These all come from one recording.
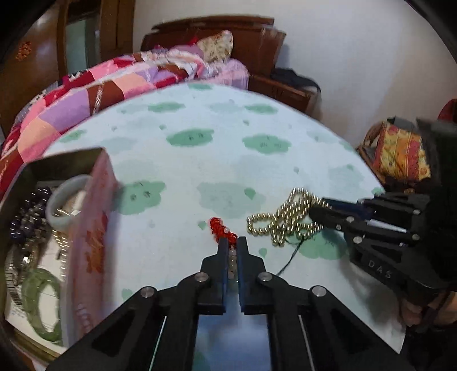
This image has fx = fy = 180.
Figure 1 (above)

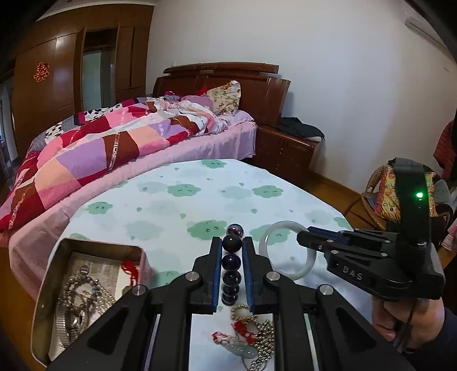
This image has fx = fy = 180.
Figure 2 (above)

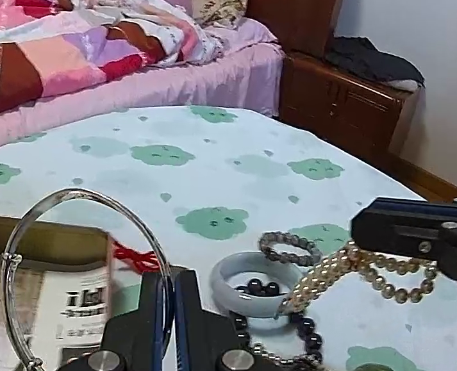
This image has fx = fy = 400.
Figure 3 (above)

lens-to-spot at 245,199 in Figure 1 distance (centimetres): 17
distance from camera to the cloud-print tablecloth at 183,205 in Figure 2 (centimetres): 33
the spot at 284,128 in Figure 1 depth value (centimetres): 27
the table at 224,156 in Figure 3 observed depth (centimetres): 46
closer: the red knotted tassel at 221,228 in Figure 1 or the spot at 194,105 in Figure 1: red knotted tassel at 221,228 in Figure 1
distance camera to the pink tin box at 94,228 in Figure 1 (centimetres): 11
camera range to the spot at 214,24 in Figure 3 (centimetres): 154
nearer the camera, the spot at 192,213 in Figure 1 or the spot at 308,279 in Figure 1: spot at 308,279 in Figure 1
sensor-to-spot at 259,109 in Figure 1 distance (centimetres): 31
